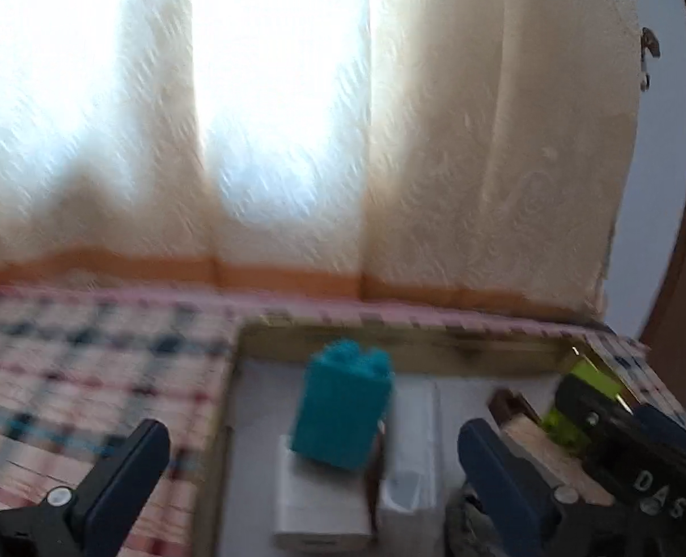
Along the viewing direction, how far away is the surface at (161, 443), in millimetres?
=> Approx. 84 mm.
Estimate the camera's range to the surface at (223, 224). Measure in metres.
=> Approx. 0.306 m.
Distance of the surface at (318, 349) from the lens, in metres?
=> Approx. 0.220 m.
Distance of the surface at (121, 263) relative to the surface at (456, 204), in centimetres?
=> Approx. 34.4 cm.
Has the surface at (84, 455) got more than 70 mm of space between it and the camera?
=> Yes.
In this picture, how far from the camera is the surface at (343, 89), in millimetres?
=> Approx. 249 mm.
